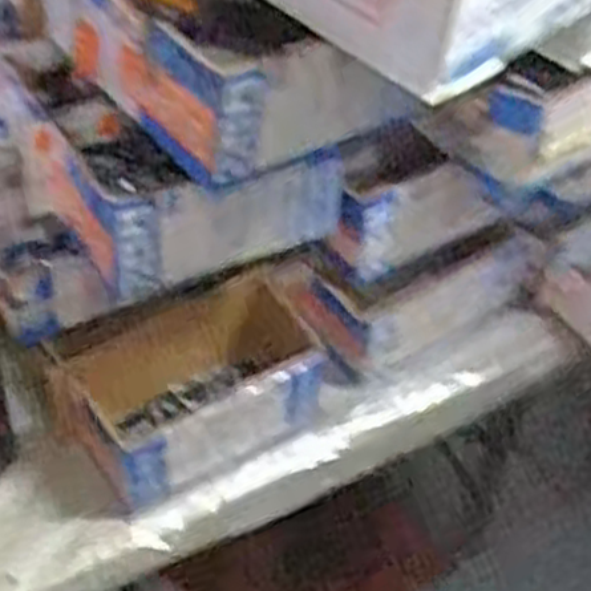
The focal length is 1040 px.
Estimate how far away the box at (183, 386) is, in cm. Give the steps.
Edges: (69, 435), (320, 340)
True span: about 18.4 cm
Span in the image = sqrt((320 - 69)^2 + (435 - 340)^2) = 268 px
Depth = focal length * true span / span in the image = 1040 * 18.4 / 268 = 71.4 cm
